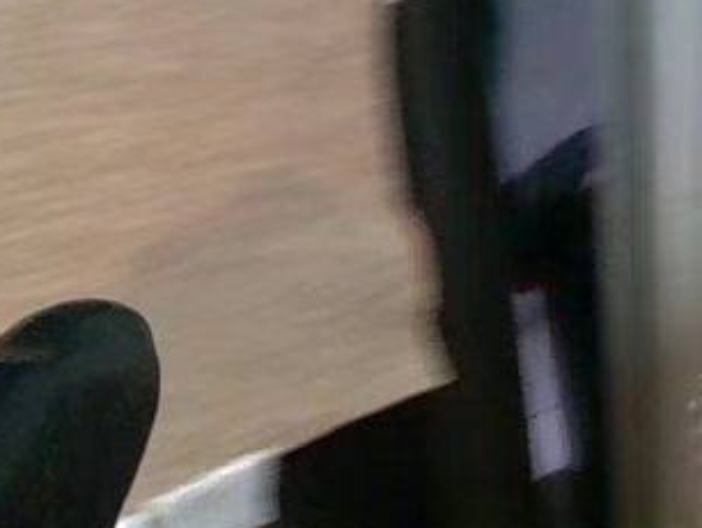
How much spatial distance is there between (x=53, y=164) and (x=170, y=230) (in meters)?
0.07

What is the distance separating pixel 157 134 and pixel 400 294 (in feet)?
0.59

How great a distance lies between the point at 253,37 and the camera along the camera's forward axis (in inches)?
17.66

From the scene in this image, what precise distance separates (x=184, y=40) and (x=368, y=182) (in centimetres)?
13.1

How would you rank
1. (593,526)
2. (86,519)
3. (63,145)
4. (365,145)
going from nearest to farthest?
(86,519) < (63,145) < (365,145) < (593,526)

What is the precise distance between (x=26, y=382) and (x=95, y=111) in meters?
0.36

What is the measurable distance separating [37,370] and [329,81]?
41.1cm

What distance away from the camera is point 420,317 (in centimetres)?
56.0

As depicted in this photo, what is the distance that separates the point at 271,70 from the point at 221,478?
0.23 m

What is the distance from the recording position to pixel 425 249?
21.30 inches

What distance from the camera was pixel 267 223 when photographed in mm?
489

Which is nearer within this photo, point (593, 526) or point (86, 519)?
point (86, 519)

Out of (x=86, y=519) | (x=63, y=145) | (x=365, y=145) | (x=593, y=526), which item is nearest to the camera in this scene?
(x=86, y=519)

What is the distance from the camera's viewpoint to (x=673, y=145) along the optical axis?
0.52m

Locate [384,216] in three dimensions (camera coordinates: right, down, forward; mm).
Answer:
(20, -26, 520)

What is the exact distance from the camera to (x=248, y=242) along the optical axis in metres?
0.49

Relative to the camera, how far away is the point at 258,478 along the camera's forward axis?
534mm

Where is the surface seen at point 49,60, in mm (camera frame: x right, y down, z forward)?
(-128, -86, 396)

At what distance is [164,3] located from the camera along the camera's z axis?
420mm

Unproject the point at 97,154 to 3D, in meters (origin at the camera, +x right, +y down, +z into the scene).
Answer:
(-0.114, -0.049, 0.421)

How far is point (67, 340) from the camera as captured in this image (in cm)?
8.5

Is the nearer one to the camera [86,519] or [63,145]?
[86,519]
